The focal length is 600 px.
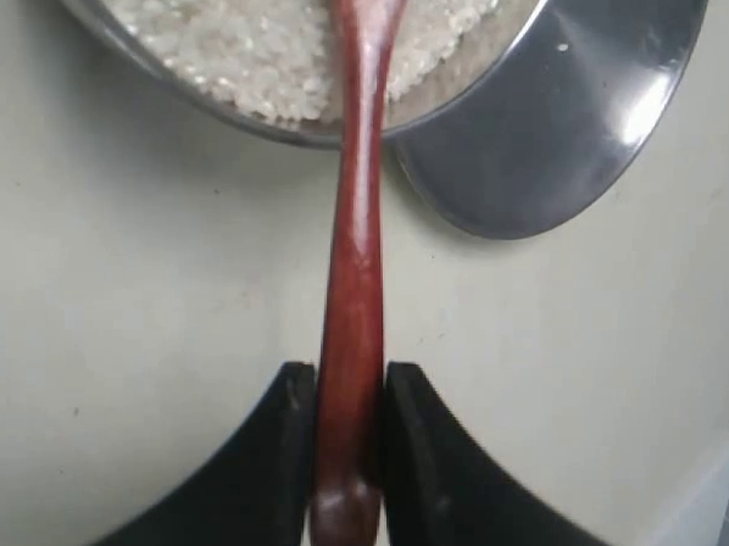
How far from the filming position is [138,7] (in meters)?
0.099

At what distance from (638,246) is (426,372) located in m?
0.188

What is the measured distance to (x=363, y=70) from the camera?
114mm

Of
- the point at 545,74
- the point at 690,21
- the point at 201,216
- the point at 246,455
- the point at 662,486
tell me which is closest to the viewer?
the point at 246,455

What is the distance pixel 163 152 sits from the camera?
0.172 metres

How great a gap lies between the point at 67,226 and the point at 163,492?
0.363 feet

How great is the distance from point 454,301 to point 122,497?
16.3 cm

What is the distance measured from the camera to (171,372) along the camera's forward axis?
0.204 metres

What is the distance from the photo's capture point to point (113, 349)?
0.187m

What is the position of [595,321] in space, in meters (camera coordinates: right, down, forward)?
(0.151, 0.031, 0.400)

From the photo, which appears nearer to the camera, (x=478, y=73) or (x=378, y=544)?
(x=478, y=73)

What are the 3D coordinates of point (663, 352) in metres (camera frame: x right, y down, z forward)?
(0.245, 0.065, 0.503)

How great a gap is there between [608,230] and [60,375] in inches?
12.01

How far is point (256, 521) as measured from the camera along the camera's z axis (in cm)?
6.7

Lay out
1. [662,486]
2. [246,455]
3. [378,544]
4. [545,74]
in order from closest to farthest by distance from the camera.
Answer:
[246,455]
[545,74]
[378,544]
[662,486]

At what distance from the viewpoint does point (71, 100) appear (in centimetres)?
15.2

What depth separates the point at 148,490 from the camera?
0.219 m

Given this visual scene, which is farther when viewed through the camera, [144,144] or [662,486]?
[662,486]

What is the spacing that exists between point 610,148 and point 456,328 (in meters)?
0.115

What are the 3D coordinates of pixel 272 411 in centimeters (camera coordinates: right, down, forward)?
(-1.4, 2.2, 9.5)

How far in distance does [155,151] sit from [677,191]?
0.354 meters

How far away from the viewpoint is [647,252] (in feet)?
1.346
